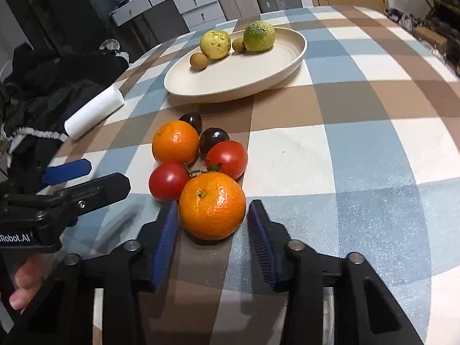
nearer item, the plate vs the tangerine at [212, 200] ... The tangerine.
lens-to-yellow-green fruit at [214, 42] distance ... 276 mm.
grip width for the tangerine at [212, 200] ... 38 mm.
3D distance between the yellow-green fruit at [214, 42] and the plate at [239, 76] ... 79 mm.
